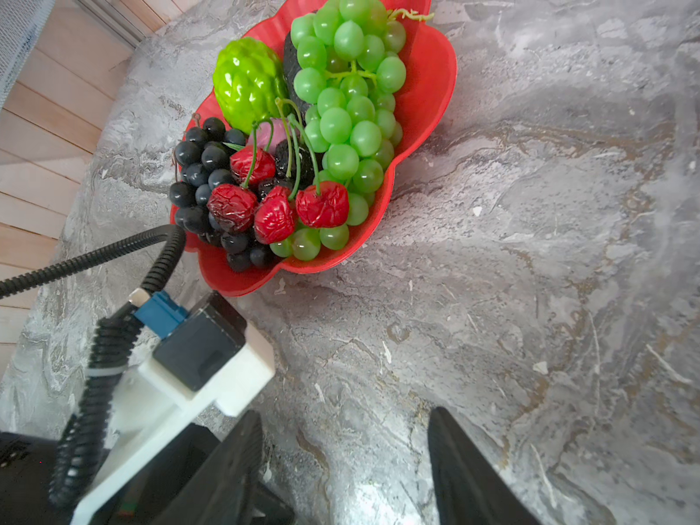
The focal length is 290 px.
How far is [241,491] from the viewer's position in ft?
0.252

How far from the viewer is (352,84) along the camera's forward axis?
0.582ft

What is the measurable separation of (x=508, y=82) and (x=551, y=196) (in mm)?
82

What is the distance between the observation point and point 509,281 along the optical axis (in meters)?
0.163

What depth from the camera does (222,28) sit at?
427mm

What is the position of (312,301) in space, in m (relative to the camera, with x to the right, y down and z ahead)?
(-0.029, 0.027, 0.223)

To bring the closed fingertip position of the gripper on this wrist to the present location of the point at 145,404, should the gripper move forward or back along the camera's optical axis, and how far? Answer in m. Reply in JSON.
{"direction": "forward", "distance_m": 0.028}

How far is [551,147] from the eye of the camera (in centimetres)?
17.1

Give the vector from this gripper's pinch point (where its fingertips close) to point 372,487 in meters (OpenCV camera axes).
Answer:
(0.016, 0.071, 0.074)

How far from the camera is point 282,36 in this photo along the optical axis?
0.266m

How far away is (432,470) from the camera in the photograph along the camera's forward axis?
0.310 ft

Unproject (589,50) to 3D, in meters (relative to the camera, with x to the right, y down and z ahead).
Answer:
(0.140, -0.117, 0.174)

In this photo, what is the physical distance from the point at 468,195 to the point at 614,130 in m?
0.076

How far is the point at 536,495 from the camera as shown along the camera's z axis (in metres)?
0.137

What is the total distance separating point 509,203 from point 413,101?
0.087 meters

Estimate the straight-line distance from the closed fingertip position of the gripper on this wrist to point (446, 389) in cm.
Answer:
9.1

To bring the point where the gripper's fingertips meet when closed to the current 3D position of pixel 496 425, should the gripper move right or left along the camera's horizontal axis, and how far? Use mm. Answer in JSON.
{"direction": "right", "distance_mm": 77}

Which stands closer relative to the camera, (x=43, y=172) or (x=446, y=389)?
(x=446, y=389)

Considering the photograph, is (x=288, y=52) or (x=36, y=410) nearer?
(x=288, y=52)

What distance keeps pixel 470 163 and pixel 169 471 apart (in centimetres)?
23.3

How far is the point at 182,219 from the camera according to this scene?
8.42 inches

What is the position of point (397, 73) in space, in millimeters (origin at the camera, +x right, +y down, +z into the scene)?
(29, -109, 179)

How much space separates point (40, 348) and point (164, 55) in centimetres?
50.3

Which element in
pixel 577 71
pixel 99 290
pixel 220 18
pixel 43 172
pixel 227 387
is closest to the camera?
pixel 227 387

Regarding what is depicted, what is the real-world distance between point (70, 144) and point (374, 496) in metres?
0.814

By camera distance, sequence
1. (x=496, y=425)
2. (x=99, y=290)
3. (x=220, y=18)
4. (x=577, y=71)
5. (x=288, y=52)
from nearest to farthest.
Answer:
1. (x=496, y=425)
2. (x=577, y=71)
3. (x=288, y=52)
4. (x=99, y=290)
5. (x=220, y=18)

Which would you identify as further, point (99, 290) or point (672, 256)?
point (99, 290)
